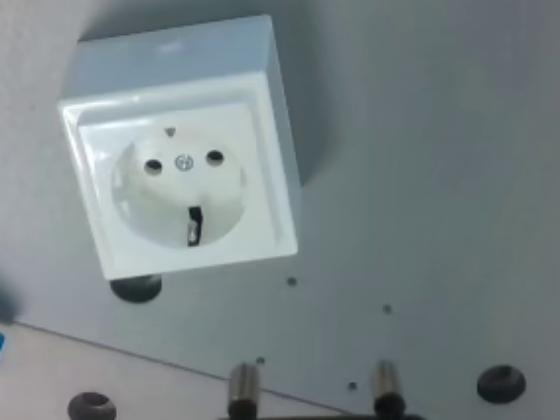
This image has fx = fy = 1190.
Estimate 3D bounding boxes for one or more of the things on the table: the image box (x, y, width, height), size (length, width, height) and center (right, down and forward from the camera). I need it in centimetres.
1. white power socket: [59, 16, 241, 264]; [6.3, 6.2, 5.1]; [-2.7, -2.2, 36.8] cm

